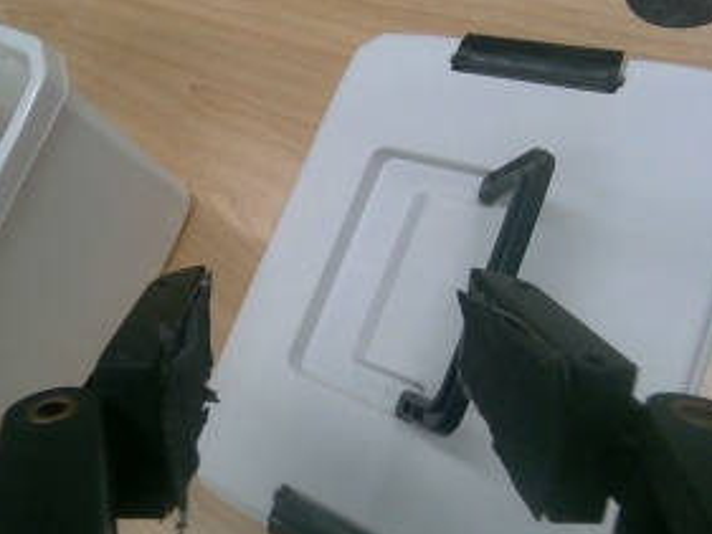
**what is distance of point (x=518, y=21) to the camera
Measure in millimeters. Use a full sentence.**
The depth of point (x=518, y=21) is 284 millimeters.

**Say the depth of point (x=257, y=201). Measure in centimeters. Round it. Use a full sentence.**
The camera sees point (x=257, y=201) at a depth of 30 centimeters.

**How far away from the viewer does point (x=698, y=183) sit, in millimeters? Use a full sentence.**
In this image, the depth of point (x=698, y=183) is roughly 224 millimeters.

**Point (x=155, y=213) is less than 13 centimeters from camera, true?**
nope

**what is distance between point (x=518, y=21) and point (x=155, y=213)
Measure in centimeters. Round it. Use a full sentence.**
The distance separating point (x=518, y=21) and point (x=155, y=213) is roughly 20 centimeters.

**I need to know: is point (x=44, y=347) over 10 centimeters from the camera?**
yep

